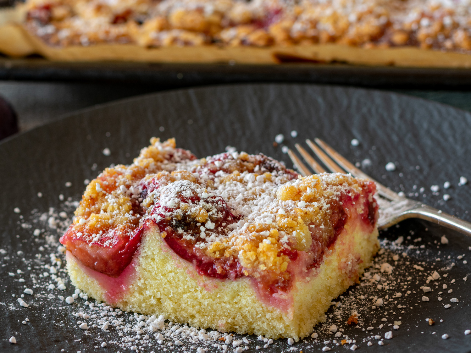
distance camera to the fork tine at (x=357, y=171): 346 millimetres
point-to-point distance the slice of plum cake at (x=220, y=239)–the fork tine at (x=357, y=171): 82 millimetres
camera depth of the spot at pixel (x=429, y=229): 312 millimetres
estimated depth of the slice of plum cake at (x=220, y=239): 285 millimetres
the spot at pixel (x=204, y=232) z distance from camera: 287 millimetres
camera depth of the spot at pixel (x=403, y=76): 411 millimetres
